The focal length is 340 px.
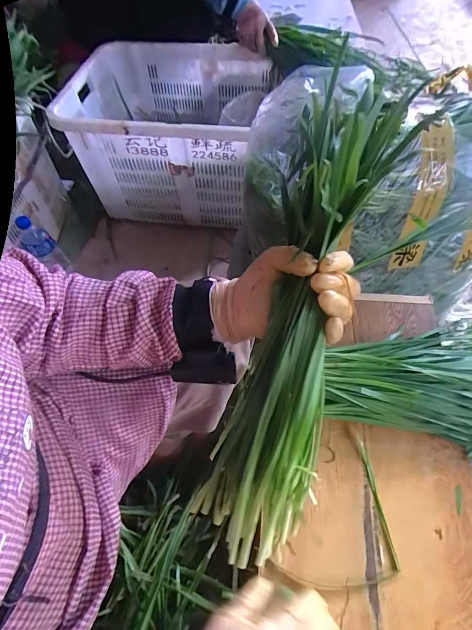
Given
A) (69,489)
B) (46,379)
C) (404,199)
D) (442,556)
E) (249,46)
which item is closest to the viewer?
(69,489)

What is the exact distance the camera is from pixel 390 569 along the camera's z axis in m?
0.44

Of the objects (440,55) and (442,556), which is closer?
(442,556)

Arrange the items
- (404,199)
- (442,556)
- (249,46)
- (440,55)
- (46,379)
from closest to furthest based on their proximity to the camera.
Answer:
(46,379)
(442,556)
(404,199)
(249,46)
(440,55)

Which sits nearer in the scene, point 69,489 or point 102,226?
point 69,489

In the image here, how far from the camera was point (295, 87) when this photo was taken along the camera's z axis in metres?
0.58

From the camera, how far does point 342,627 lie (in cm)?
40.6

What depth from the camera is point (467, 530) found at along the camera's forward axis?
1.486ft

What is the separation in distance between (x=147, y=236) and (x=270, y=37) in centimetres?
66.5

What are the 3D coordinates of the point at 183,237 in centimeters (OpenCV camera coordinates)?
(-17.5, -25.7, 112.4)

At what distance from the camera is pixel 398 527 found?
458 millimetres

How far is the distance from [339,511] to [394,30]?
7.442 ft

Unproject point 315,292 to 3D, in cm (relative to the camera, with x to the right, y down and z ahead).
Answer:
(6.7, -1.9, 28.5)

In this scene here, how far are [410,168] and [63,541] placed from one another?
669 millimetres

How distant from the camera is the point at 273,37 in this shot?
3.015 feet

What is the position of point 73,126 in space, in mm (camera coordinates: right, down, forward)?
(-401, -466, 834)

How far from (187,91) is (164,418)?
1.10 m

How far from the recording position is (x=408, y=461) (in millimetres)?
508

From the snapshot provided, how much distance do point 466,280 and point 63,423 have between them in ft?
2.66

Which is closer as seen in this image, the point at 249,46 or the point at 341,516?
the point at 341,516

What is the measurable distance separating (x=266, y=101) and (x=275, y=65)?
0.44 metres

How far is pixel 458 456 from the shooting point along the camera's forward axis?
50.3 cm

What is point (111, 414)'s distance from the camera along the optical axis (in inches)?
15.98
